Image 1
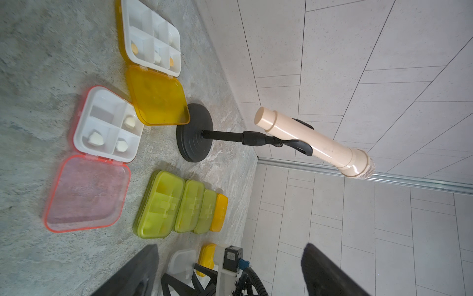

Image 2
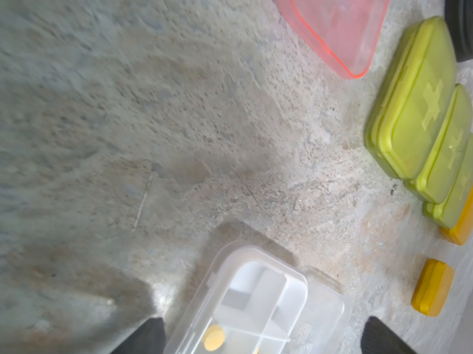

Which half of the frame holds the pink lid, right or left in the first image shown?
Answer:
left
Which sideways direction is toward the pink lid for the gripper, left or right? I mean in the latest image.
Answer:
right
